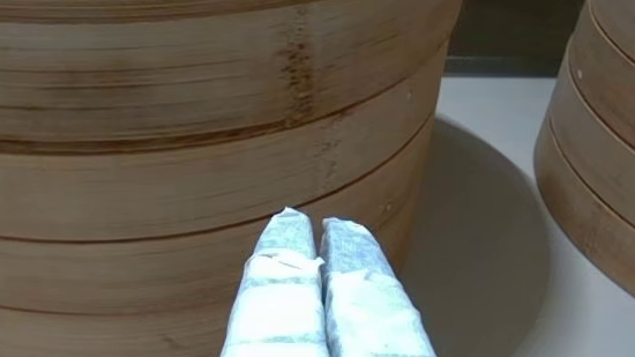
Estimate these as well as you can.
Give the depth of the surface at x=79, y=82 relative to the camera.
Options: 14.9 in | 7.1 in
7.1 in
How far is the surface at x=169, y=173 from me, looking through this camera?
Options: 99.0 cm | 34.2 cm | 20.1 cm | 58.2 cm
20.1 cm
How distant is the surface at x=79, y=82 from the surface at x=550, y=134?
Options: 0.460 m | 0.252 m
0.252 m
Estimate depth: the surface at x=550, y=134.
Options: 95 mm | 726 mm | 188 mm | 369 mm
369 mm
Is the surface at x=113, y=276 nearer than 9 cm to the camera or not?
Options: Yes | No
No
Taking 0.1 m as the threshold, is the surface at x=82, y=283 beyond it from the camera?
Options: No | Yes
Yes
